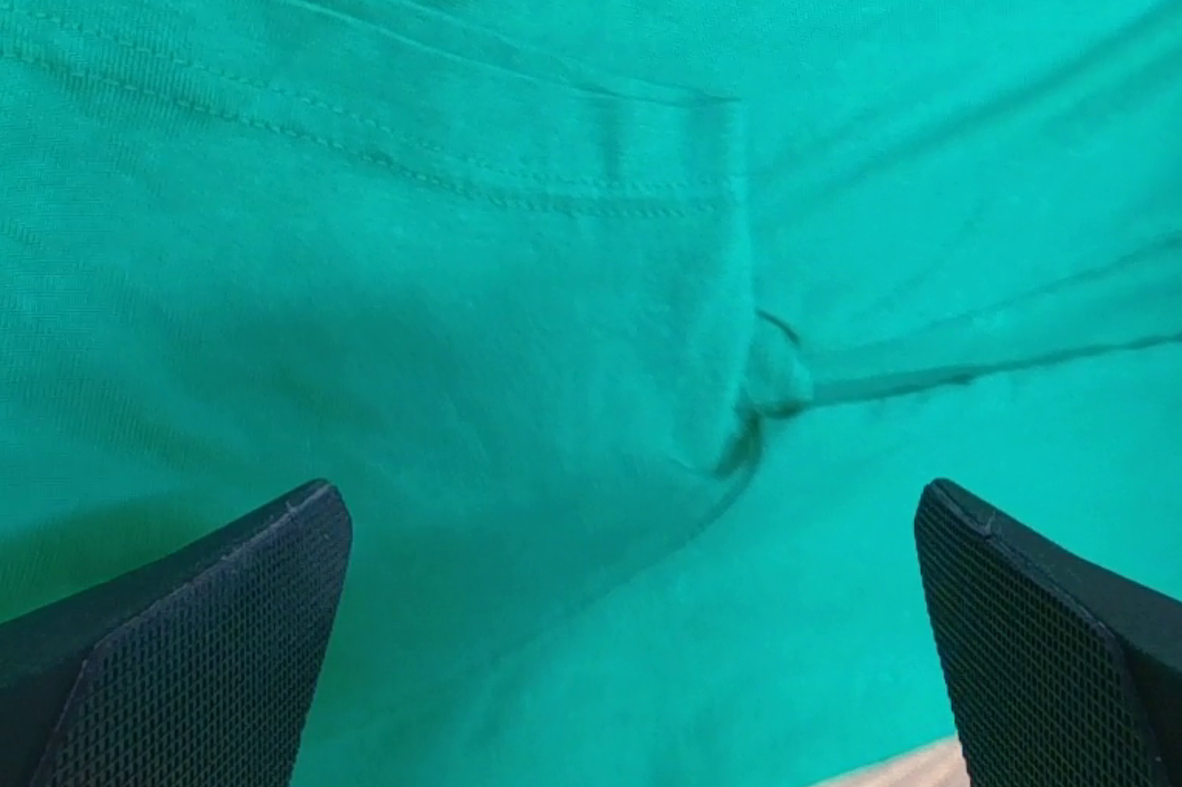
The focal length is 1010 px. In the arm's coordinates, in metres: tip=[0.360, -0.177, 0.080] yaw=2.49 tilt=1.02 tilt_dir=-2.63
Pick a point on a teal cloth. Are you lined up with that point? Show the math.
Teal cloth: at (625, 181)
Where the gripper would land, going straight down: (482, 481)
Error right in the image ≈ 0.030 m
Error up in the image ≈ 0.062 m
Image right, in the arm's axes = (cos(yaw), sin(yaw)) = (cos(2.49), sin(2.49)) = (-0.795, 0.606)
Image up, in the arm's axes = (-sin(yaw), cos(yaw)) = (-0.606, -0.795)
Move = error right × image right + error up × image up = 0.030 × (-0.795, 0.606) + 0.062 × (-0.606, -0.795) = (-0.061, -0.031) m
Goal = tip + move = (0.360, -0.177) + (-0.061, -0.031) = (0.299, -0.208) m
Length of the move = √((-0.061)² + (-0.031)²) = 0.068 m
Lined up (within 0.02 m)? 0.068 ≥ 0.02, so no
